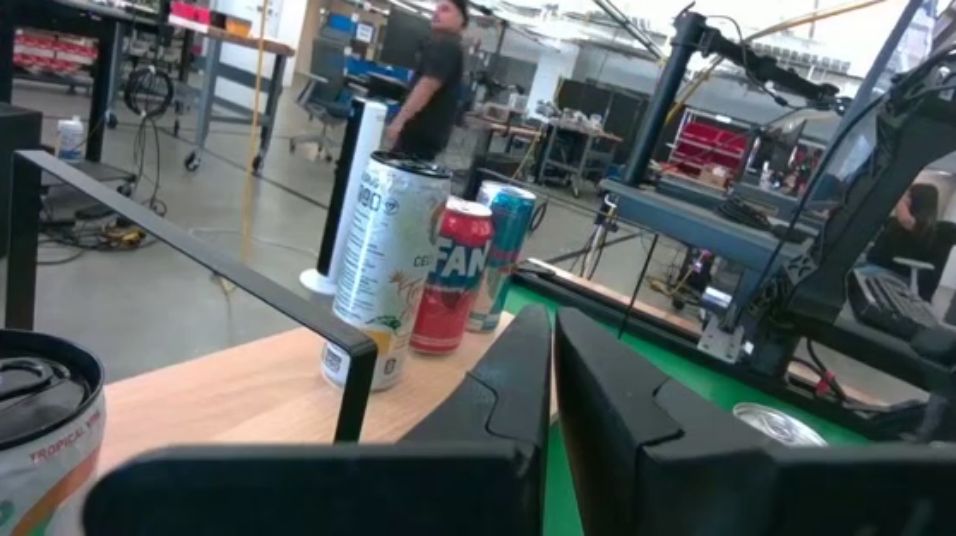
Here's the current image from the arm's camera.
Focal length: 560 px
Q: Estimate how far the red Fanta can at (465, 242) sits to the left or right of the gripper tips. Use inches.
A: 1.5 in left.
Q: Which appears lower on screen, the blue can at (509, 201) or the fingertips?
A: The fingertips.
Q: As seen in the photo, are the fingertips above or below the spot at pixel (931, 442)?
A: Above.
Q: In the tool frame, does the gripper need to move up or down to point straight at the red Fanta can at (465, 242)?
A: Down.
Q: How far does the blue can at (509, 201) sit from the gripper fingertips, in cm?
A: 37.2 cm.
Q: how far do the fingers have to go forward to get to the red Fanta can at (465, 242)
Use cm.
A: 27.3 cm.
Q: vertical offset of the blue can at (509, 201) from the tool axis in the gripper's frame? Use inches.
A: 3.2 in down.
